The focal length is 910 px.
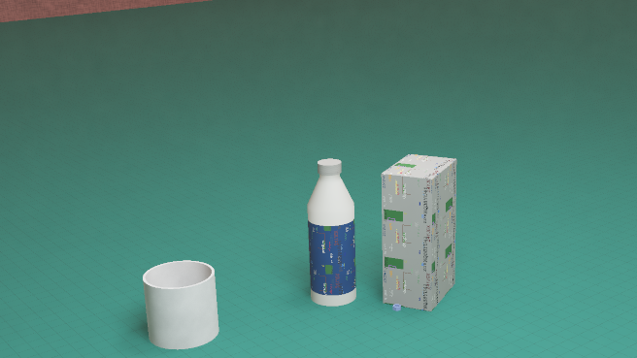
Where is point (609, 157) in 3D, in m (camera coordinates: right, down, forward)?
(0.567, -0.042, 1.766)

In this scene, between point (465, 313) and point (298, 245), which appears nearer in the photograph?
point (465, 313)

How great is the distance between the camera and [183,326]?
106.8cm

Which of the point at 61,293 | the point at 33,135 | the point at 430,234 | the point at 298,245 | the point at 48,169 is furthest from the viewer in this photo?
the point at 33,135

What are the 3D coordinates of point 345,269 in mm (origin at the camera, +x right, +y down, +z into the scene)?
(34, 115, 1162)

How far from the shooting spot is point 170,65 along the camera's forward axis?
9.483 ft

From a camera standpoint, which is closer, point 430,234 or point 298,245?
point 430,234

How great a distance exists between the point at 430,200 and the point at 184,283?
0.323 meters

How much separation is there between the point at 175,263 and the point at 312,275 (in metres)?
0.176

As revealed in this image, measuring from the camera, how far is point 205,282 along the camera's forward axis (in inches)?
42.12

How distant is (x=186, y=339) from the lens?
1073 mm

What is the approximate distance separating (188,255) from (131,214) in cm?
22.7

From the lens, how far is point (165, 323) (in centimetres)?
106.8

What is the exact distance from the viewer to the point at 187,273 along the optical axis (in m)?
1.135

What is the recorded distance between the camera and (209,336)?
109.0 centimetres

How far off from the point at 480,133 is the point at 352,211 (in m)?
0.890

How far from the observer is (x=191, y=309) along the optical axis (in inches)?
41.92
